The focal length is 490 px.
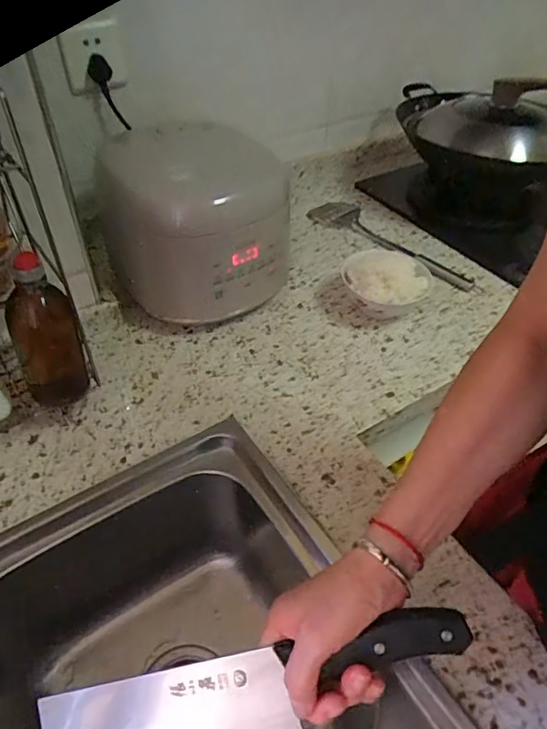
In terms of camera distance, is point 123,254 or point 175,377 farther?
point 123,254

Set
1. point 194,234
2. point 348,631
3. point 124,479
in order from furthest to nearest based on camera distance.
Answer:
point 194,234
point 124,479
point 348,631

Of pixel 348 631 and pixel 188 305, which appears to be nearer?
pixel 348 631

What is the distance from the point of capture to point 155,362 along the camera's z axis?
0.668 meters

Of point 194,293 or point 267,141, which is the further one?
point 267,141

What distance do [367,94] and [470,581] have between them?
106.3cm

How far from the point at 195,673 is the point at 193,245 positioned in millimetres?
444

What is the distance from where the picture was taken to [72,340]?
1.728 ft

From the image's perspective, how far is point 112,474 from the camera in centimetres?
54.3

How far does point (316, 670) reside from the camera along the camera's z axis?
313 mm

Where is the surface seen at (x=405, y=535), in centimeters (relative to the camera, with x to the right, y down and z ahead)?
(9.1, 11.9, 34.3)

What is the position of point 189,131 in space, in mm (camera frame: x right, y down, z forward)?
(-116, -323, 684)

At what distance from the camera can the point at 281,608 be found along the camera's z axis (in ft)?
1.138

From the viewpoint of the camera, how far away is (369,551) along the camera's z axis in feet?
1.115

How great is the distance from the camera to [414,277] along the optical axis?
2.363ft

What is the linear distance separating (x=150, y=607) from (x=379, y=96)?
1.171 meters

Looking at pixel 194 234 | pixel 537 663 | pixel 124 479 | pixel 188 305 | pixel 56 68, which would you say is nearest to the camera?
pixel 537 663

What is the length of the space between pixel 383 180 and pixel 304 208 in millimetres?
183

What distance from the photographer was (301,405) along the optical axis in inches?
24.60

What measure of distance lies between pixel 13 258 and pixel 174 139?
13.17 inches

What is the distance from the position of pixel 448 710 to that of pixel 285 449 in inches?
11.13

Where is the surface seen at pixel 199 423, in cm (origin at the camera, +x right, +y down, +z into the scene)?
(-8.9, 7.1, 59.7)

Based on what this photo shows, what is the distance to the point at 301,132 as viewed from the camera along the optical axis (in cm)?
108.5
